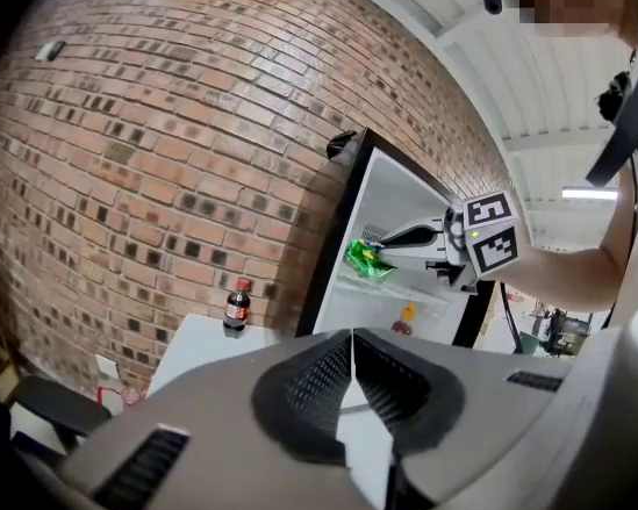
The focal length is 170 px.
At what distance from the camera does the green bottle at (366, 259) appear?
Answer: about 25.6 cm
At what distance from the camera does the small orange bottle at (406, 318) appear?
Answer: about 40.4 cm
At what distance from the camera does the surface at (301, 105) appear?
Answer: about 45.4 cm
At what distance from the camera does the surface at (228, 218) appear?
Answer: about 46.5 cm
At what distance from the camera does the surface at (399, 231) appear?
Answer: about 25.6 cm
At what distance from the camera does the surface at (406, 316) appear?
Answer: about 40.5 cm
